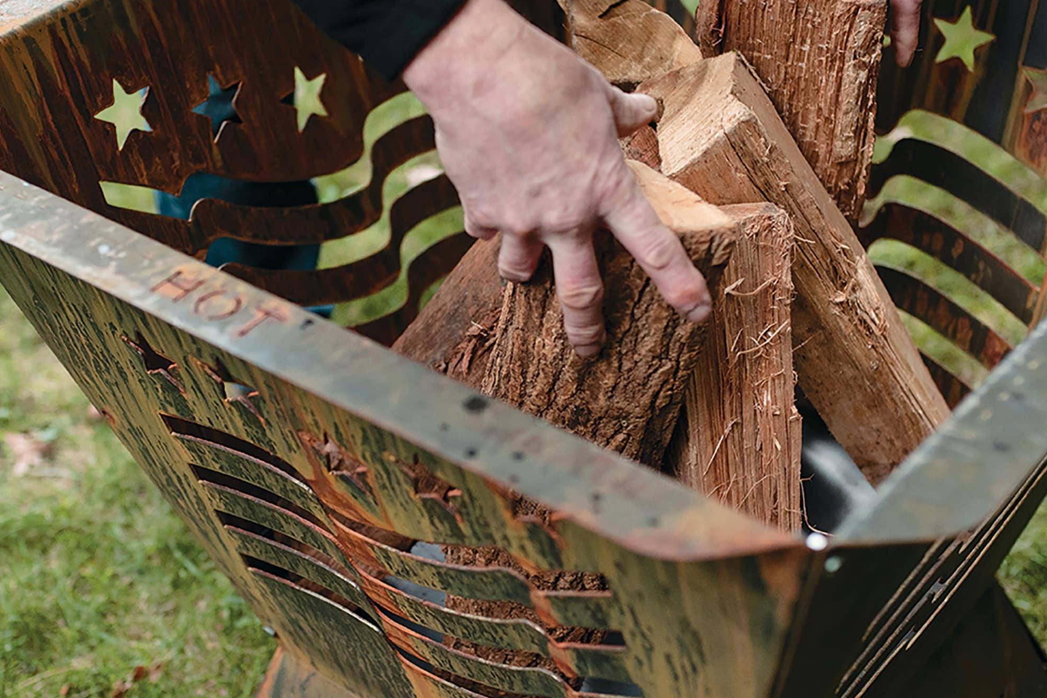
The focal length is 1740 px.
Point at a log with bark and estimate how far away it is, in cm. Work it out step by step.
Pixel: (824, 262)
Opposite edges: (692, 68), (910, 452)
Apparent size = √((910 − 692)² + (452 − 68)²) = 442 px
Physical size ≈ 27.3 cm
Distance = focal length × physical size ÷ apparent size = 1740 × 27.3 ÷ 442 = 107.5 cm
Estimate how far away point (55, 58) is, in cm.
104.1
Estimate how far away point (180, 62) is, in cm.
111.5
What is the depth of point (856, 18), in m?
1.024
